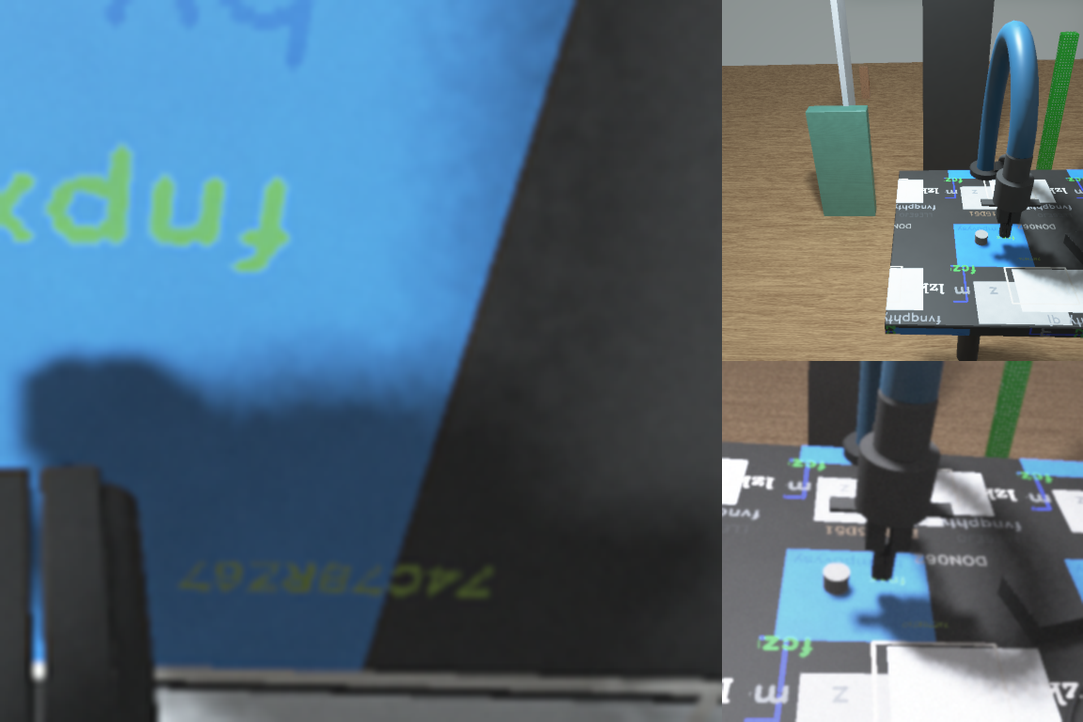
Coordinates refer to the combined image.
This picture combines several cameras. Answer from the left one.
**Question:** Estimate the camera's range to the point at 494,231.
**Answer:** 16.2 centimetres

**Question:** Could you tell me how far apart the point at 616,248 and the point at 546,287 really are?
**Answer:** 0.9 centimetres

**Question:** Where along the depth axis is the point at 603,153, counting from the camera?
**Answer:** 15.8 centimetres

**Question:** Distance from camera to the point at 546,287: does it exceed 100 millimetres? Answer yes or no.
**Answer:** yes

